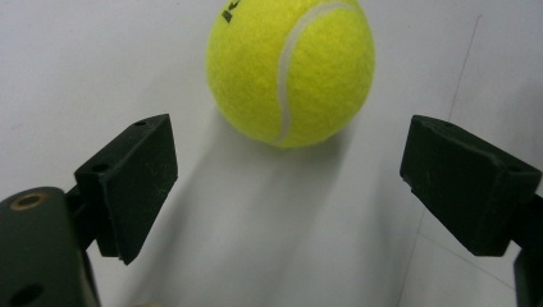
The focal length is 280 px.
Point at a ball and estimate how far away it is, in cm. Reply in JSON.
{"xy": [291, 70], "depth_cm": 8.5}
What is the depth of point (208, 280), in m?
0.10
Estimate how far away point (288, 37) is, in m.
0.08
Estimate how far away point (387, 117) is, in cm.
15.5
